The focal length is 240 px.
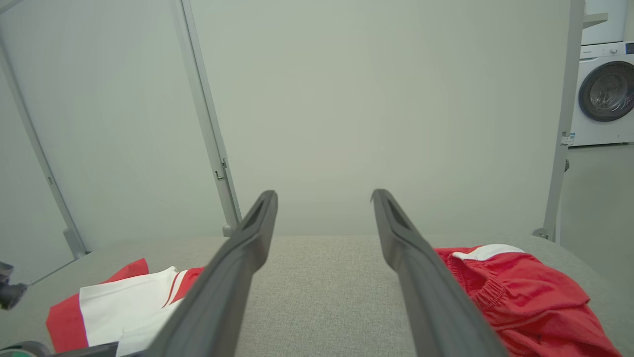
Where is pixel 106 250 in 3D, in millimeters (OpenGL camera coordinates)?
(-528, -183, -600)

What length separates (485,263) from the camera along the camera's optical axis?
27.5 centimetres

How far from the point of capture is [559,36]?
0.49 meters

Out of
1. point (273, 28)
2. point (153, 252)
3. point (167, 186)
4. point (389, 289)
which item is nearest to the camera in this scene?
point (389, 289)

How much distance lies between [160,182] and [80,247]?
0.64 meters

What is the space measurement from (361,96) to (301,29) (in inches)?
9.16

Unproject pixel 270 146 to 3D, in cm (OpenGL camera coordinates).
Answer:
(-14.2, 9.7, -75.5)

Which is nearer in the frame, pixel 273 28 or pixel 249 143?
pixel 273 28

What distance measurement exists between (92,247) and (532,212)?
5.536ft

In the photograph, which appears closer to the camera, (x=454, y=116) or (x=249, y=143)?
(x=454, y=116)

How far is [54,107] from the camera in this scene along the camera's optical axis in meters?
0.92

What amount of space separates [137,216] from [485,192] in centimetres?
121.7

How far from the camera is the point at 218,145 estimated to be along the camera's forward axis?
2.636 ft

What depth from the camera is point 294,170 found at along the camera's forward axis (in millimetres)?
757

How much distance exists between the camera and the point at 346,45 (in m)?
0.61

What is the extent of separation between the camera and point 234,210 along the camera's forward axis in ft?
2.85

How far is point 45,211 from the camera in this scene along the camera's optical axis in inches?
39.16
